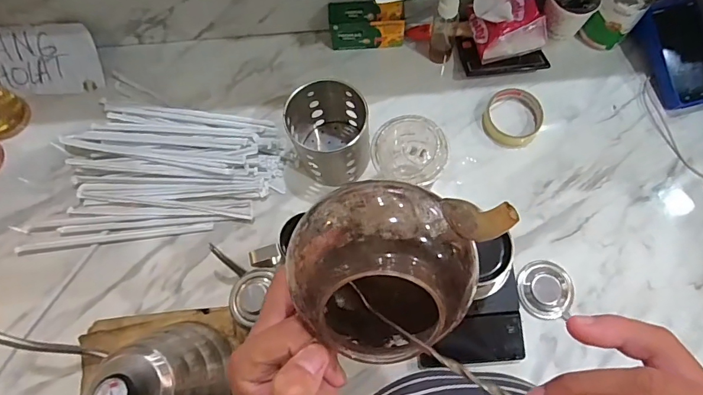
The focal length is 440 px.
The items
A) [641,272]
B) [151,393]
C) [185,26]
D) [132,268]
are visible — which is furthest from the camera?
[185,26]

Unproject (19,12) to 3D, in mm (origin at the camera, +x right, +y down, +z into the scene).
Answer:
(-462, -261, 648)

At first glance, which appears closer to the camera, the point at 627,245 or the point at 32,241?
the point at 627,245

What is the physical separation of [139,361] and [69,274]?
0.771 ft

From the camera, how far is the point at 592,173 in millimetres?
603

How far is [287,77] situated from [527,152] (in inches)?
15.22

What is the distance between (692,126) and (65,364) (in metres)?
0.908

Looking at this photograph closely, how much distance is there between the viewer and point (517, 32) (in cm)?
59.2

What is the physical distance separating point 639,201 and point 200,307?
61.2cm

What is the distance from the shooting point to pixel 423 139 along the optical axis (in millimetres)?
502

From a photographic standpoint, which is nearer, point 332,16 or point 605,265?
point 605,265

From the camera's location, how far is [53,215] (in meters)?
0.643

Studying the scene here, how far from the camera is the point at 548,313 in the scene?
0.556 meters

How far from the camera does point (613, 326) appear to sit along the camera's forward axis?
0.175 m

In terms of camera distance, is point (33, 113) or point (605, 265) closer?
point (605, 265)

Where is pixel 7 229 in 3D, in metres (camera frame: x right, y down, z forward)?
(-0.472, 0.043, 0.656)

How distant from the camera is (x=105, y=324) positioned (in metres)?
0.596

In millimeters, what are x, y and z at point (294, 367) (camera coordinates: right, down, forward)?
(-29, 90, 243)

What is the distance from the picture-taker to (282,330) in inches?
10.47

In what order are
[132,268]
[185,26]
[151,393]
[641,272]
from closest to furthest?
[151,393] < [641,272] < [132,268] < [185,26]

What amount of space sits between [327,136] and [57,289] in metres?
0.409

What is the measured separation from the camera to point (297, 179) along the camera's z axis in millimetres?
641

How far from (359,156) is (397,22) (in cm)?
22.8
